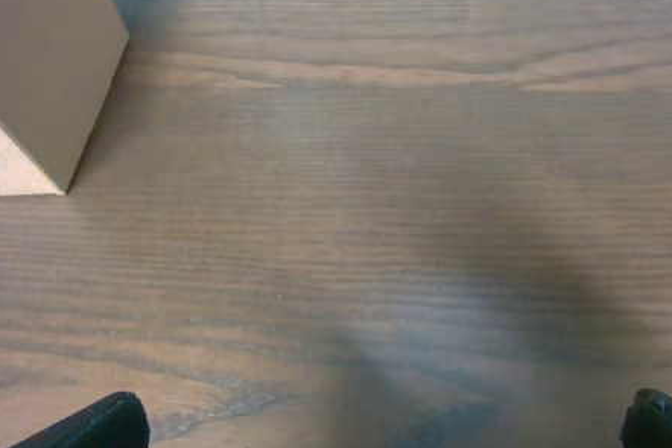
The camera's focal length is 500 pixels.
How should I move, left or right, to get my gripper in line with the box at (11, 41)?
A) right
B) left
B
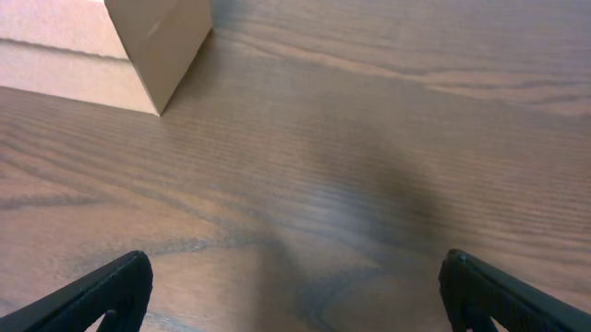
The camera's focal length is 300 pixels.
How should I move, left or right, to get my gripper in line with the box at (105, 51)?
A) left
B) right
A
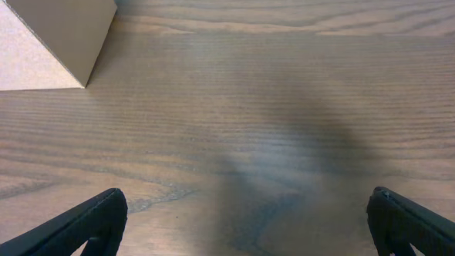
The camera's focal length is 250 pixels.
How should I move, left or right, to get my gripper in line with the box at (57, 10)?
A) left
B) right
A
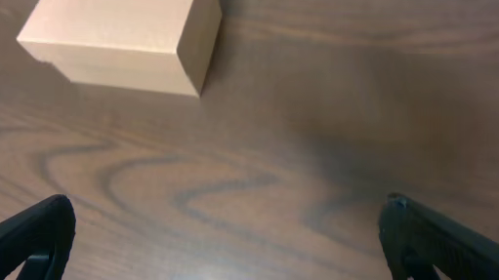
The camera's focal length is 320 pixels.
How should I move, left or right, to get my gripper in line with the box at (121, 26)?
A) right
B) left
B
